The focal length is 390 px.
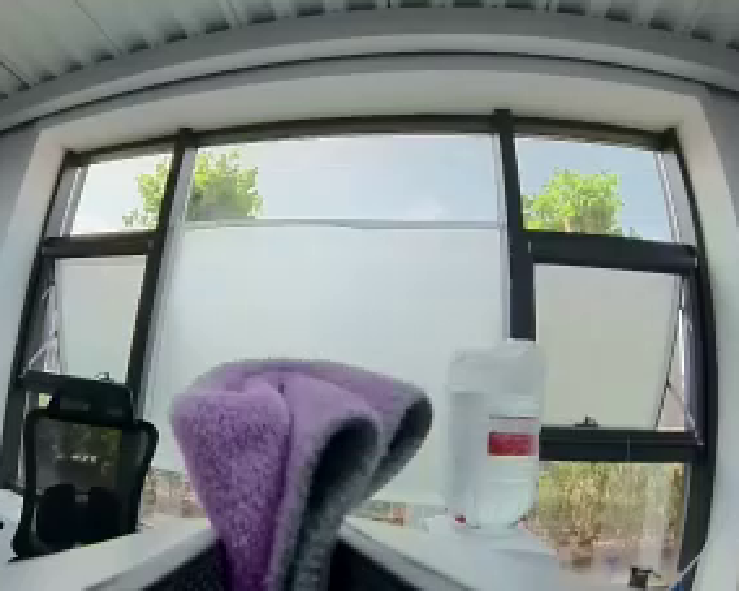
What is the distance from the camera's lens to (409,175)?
1.909m

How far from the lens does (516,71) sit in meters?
1.629

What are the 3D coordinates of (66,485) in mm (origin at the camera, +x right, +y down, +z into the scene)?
(-1071, 689, 1039)

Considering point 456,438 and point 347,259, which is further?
point 347,259

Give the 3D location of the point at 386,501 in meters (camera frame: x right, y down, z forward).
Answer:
(0.096, 0.839, 1.505)

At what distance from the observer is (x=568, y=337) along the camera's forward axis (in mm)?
1652

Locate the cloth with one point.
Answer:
(277,454)

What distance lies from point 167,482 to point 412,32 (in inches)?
92.28

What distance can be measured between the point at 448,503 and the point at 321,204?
4.697 ft

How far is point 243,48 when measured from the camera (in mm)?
1645

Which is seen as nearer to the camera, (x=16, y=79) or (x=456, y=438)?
(x=456, y=438)

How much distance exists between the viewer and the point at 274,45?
1628mm

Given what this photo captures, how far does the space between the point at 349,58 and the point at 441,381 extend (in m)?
1.488

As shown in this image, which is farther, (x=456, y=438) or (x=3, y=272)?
(x=3, y=272)

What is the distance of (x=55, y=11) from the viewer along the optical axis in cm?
136.6

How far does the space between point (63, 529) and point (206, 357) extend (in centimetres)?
97.0

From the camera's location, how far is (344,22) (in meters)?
1.630

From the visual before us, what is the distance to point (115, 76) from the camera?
66.87 inches
